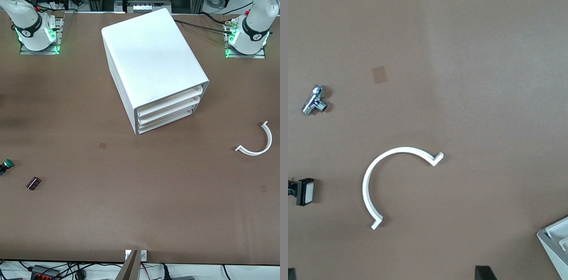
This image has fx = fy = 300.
How far to the left or right of where the gripper is pointing is the white curved strip at 366,184? Tell me briefly. Answer: My estimate is 6.6 centimetres to the left.
if the hand moves 80 centimetres straight ahead, does it still fall short of the white curved strip at 366,184
True or false? Answer: False.
